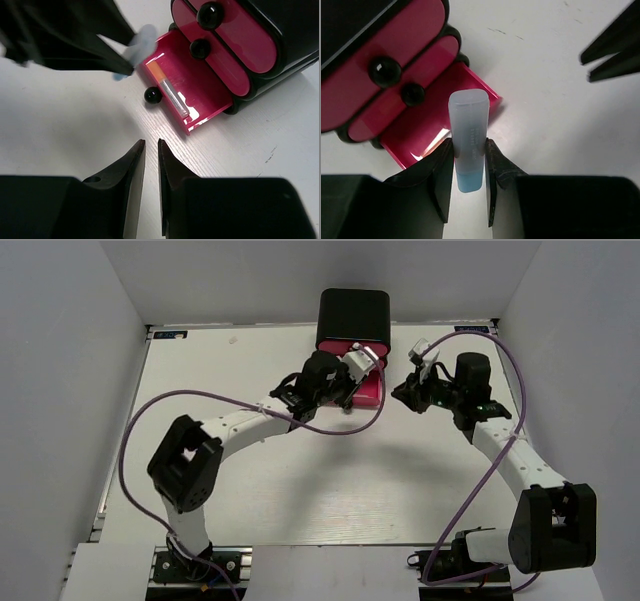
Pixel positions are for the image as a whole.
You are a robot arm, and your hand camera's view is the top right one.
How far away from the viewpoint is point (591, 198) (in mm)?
32

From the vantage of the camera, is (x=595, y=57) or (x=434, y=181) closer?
(x=434, y=181)

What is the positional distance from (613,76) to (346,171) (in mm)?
389

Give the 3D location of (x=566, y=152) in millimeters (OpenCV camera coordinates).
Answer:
(131, 46, 282)

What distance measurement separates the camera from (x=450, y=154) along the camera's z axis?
12.3cm

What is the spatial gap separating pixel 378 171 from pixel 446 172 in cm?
26.5

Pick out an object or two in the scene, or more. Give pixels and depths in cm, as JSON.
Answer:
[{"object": "light blue marker", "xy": [469, 124], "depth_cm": 12.7}]

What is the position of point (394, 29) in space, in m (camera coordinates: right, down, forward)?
(-0.075, -0.084, 0.176)

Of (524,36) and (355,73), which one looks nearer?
(355,73)

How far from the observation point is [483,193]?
0.286m

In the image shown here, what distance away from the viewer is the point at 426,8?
7.34 inches

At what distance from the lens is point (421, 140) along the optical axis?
314mm

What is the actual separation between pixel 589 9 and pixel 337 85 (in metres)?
0.396

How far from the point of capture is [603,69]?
0.383 feet

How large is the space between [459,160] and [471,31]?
0.294 metres

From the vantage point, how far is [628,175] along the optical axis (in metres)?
0.261

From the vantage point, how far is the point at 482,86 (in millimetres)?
292

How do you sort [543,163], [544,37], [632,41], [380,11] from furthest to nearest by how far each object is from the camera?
[544,37] → [543,163] → [380,11] → [632,41]
